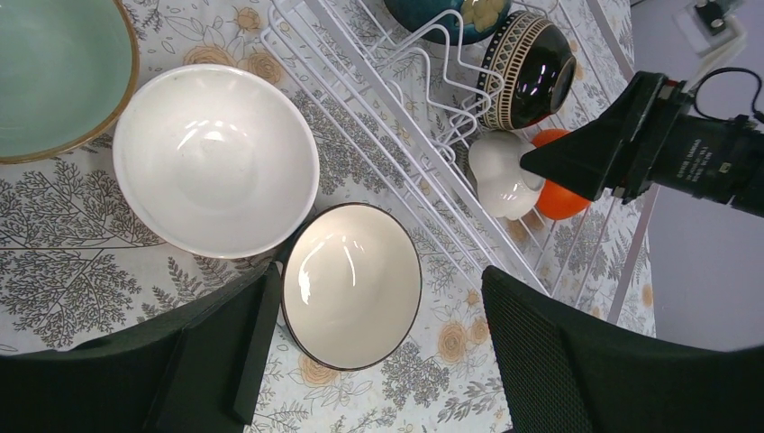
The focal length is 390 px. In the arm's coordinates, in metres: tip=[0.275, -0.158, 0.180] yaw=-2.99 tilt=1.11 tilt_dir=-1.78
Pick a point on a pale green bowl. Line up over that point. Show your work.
Pale green bowl: pixel (68, 40)
Going straight down, the gripper lands at: (248, 269)
Offset right in the image ≈ -0.114 m
Offset up in the image ≈ 0.132 m
Image right, in the arm's axes = (cos(yaw), sin(yaw)) = (cos(-2.99), sin(-2.99)) = (-0.989, -0.151)
Image up, in the arm's axes = (-sin(yaw), cos(yaw)) = (0.151, -0.989)
Move = offset right * image right + offset up * image up = -0.114 * (-0.989, -0.151) + 0.132 * (0.151, -0.989) = (0.133, -0.113) m
Target = tip + move = (0.275, -0.158) + (0.133, -0.113) = (0.408, -0.271) m
Length of the move = sqrt(0.133^2 + (-0.113)^2) = 0.175 m
Lined up before moving (within 0.02 m)? 0.175 >= 0.02, so no
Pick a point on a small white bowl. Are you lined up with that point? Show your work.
Small white bowl: pixel (510, 185)
Going straight down, the gripper lands at: (248, 269)
Offset right in the image ≈ 0.230 m
Offset up in the image ≈ 0.081 m
Image right, in the arm's axes = (cos(yaw), sin(yaw)) = (cos(-2.99), sin(-2.99)) = (-0.989, -0.151)
Image up, in the arm's axes = (-sin(yaw), cos(yaw)) = (0.151, -0.989)
Move = offset right * image right + offset up * image up = 0.230 * (-0.989, -0.151) + 0.081 * (0.151, -0.989) = (-0.215, -0.115) m
Target = tip + move = (0.275, -0.158) + (-0.215, -0.115) = (0.060, -0.273) m
Length of the move = sqrt((-0.215)^2 + (-0.115)^2) = 0.244 m
Lined up (within 0.02 m)? 0.244 >= 0.02, so no
